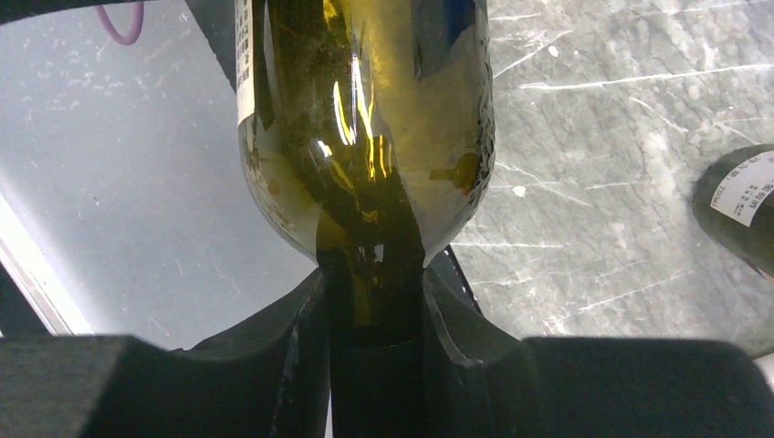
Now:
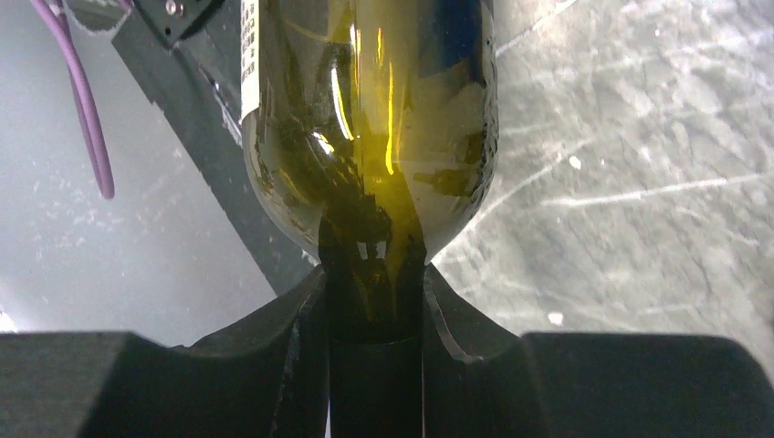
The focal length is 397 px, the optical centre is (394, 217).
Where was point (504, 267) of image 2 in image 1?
hidden
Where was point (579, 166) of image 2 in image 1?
[556, 54]
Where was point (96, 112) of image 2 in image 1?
out of view
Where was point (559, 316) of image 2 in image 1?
[522, 189]
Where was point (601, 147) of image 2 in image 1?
[577, 39]
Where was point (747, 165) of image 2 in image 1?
[690, 63]
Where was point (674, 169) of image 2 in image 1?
[633, 62]
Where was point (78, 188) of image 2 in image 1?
[74, 48]
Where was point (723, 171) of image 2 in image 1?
[671, 67]
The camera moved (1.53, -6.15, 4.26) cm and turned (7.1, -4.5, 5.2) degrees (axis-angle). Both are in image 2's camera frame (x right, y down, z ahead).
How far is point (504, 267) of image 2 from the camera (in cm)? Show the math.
In image 1: hidden, so can't triangulate
Estimated depth ≈ 27.6 cm
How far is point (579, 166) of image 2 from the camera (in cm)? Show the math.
In image 1: (556, 54)
Lens distortion: small
With the camera's turn undone = (556, 54) rotated by (-7.1, 4.5, -5.2) degrees = (572, 90)
Parallax in y = 90 − 166 = -76 px
Pixels from centre = 90 − 217 = -127 px
Depth = (focal length × move down − pixels from centre × move ahead) / parallax = (397 × (-6.15) − (-127) × 4.26) / (-76) = (-2441.55 − (-541.02)) / (-76) = -1900.53 / (-76) = 25.0 cm
